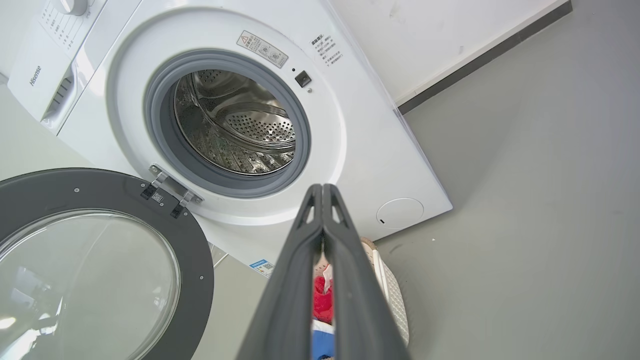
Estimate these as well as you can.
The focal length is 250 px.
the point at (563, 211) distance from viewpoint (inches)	18.5
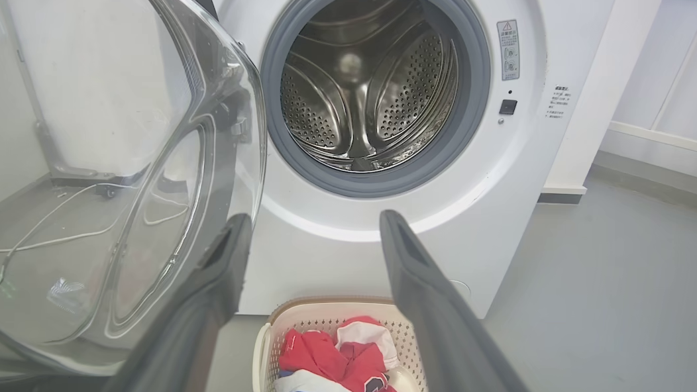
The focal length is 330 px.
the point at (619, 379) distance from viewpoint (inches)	25.6
